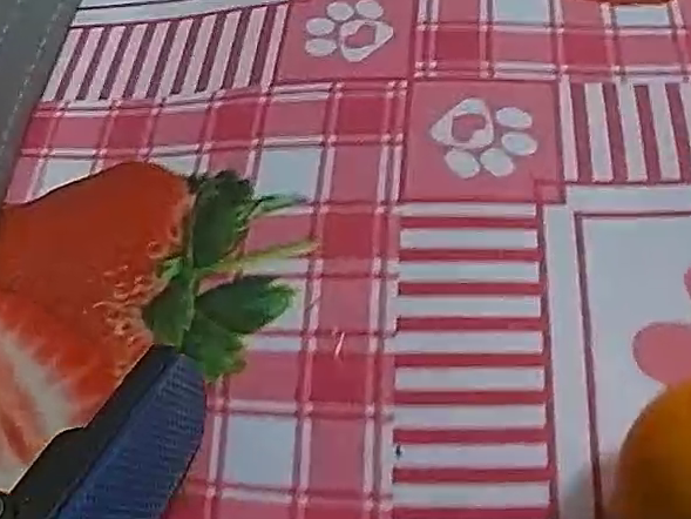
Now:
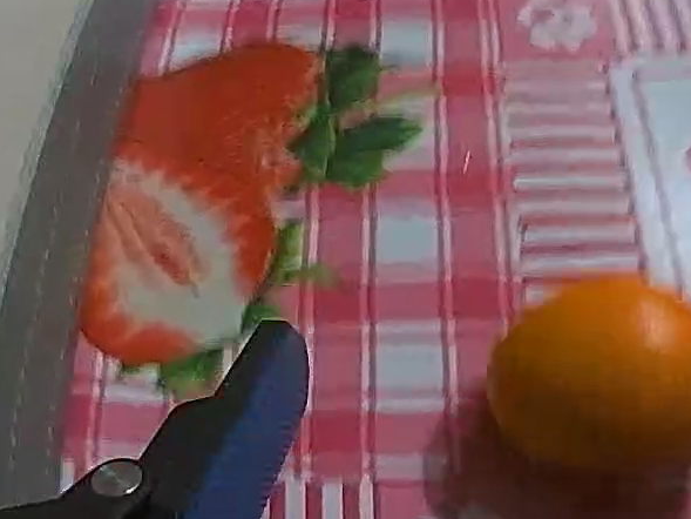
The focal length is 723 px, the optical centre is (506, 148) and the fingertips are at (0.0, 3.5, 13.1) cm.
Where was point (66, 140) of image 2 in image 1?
out of view
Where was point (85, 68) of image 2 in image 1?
out of view
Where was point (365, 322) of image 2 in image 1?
out of view
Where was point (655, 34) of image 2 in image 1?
[615, 152]
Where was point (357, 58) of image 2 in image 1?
[231, 188]
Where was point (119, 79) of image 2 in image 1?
out of view
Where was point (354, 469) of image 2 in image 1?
out of view
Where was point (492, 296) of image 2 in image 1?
out of view
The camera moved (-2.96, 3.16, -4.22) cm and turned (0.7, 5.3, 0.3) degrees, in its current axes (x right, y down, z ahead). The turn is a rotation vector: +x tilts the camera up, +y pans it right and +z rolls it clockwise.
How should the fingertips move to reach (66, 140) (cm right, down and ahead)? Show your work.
Same point in image 1: out of view, so can't triangulate
Estimated depth ≈ 11.8 cm
Right of the camera ≈ -8.3 cm
Down from the camera ≈ -0.2 cm
From the fingertips = (right, down, depth) − fingertips = (-8.3, -0.2, 11.8) − (0.0, 3.5, 13.1) = (-8.3, -3.7, -1.3) cm
If I closed now, would that point be between the fingertips? no
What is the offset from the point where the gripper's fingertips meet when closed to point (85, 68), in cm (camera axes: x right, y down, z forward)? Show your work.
Same point in image 1: out of view, so can't triangulate
Estimated depth ≈ 12.6 cm
Right of the camera ≈ -8.4 cm
Down from the camera ≈ -1.6 cm
From the fingertips = (right, down, depth) − fingertips = (-8.4, -1.6, 12.6) − (0.0, 3.5, 13.1) = (-8.4, -5.1, -0.5) cm
If I closed now, would that point be between the fingertips? no
